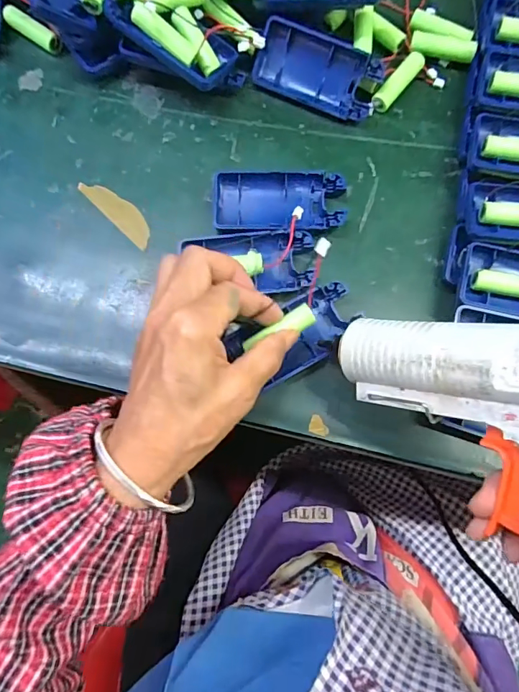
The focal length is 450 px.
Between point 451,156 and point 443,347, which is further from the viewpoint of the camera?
point 451,156

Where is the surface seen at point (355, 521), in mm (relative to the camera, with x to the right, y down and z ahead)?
(108, 199, 513)

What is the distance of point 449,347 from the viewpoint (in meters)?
0.226

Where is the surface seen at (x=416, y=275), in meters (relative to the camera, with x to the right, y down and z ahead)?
(0.114, -0.051, 0.330)

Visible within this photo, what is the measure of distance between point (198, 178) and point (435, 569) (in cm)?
43.2

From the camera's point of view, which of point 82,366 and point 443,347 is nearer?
point 443,347

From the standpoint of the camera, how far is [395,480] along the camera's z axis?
21.25 inches

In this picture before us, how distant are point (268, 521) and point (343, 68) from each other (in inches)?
17.13

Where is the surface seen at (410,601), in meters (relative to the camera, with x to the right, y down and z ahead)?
(0.146, 0.247, 0.439)

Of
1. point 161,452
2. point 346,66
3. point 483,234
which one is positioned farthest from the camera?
point 346,66

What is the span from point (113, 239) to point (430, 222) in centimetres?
23.4

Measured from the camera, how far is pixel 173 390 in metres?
0.223

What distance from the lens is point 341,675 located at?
263 millimetres

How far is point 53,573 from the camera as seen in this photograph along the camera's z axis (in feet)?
0.698

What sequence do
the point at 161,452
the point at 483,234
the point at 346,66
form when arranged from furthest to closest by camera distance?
the point at 346,66 > the point at 483,234 > the point at 161,452

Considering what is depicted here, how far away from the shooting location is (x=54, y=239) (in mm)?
335

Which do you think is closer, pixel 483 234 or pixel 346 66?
pixel 483 234

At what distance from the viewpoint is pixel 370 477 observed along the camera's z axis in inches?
22.08

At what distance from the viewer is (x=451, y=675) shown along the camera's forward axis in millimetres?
288

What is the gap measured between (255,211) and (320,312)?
9.1 cm

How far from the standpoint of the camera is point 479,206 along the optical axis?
308mm

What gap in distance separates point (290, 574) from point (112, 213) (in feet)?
1.183

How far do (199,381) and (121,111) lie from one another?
24.9 cm
